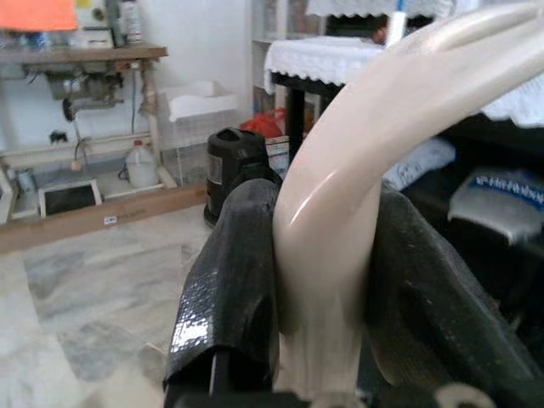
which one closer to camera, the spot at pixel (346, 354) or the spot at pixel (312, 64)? spot at pixel (346, 354)
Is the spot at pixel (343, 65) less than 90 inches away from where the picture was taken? yes
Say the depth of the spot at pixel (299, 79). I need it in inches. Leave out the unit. 47.2
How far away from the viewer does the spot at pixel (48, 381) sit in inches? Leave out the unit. 34.5
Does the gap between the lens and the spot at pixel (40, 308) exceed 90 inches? no
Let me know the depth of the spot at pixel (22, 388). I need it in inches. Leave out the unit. 34.0
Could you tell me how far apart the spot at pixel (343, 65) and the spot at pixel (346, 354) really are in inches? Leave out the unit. 41.3
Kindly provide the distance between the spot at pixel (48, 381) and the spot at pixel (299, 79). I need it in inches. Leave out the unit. 45.2
